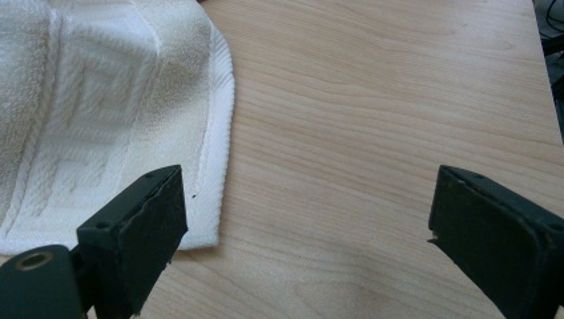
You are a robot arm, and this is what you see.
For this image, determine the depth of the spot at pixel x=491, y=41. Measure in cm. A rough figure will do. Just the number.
22
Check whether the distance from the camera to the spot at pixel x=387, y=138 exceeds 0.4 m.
Nope
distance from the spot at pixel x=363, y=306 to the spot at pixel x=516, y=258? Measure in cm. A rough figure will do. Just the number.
7
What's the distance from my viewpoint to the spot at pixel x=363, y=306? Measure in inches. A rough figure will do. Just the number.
5
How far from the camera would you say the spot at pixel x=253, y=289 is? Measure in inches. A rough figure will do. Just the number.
5
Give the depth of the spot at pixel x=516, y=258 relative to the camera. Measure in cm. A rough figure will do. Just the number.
6
